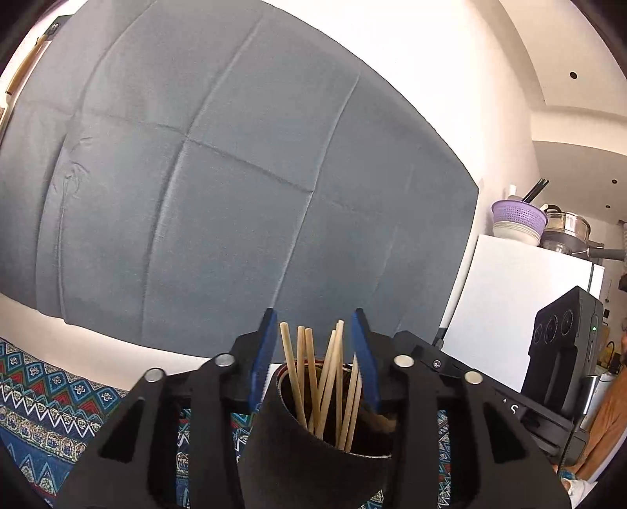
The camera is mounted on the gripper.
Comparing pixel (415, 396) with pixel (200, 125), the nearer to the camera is pixel (415, 396).
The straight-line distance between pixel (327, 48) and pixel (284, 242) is 36.7 cm.
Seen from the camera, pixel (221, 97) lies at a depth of 26.8 cm.
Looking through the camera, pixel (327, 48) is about 31.7 cm away.
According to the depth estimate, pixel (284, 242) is 36.6 cm from the camera.
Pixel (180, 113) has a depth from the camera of 24.6 cm.
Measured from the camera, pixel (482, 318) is 64.1 cm away.
